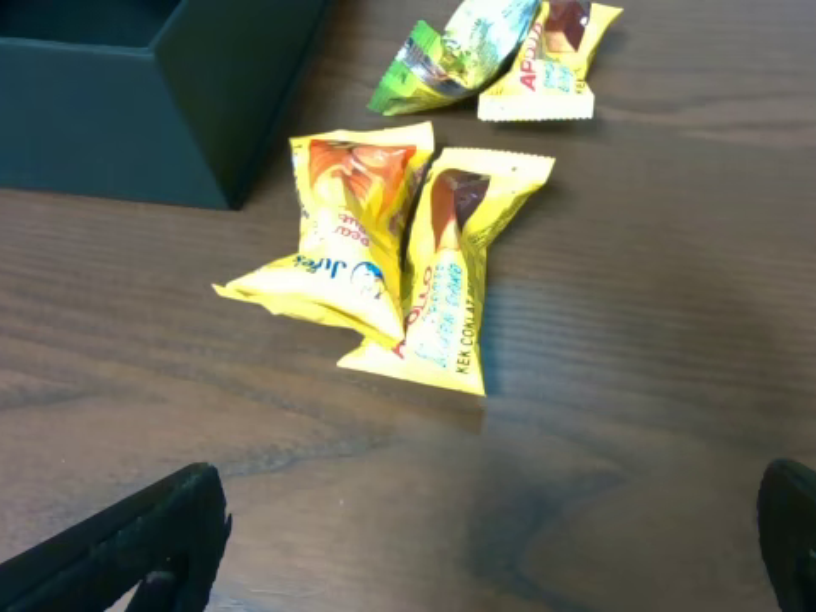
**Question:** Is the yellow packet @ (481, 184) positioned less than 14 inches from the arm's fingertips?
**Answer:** yes

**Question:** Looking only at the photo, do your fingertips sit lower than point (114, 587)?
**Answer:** no

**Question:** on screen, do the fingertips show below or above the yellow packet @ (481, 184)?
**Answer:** below

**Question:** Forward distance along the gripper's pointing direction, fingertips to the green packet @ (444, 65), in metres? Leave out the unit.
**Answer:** 0.208

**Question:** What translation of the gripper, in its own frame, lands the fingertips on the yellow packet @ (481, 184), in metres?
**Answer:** left: 0.001, up: 0.023, forward: 0.148

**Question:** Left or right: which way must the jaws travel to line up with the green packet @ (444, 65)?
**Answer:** left

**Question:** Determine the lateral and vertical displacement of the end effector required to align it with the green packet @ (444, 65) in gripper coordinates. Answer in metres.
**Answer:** left: 0.019, up: 0.066

